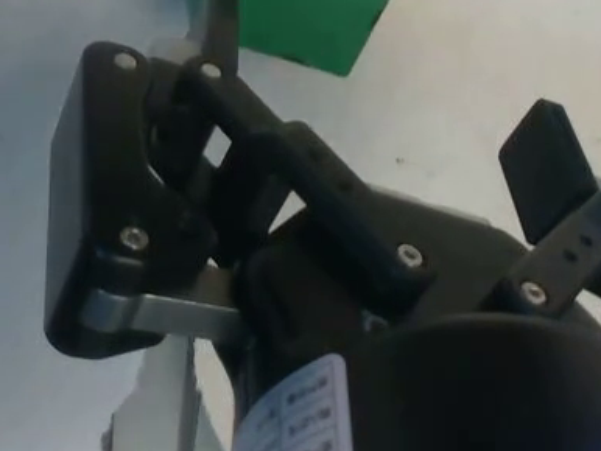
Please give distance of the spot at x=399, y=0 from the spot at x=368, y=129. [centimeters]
5.2 cm
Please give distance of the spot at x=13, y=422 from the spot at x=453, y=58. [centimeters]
25.1 cm
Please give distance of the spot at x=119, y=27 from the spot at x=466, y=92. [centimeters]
12.8 cm
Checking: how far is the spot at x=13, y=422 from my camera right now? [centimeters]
42.4 cm
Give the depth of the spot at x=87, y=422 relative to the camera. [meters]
0.433 m
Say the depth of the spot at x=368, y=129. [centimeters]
35.2 cm
